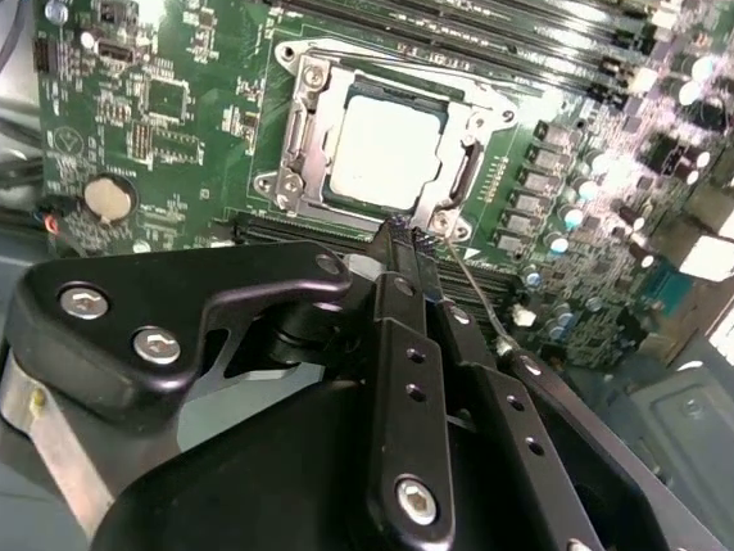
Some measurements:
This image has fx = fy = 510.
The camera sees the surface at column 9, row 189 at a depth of 241 mm.
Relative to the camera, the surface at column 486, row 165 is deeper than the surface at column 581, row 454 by 128 mm.
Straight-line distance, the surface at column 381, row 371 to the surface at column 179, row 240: 186 mm.
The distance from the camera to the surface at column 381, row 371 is 83 mm.
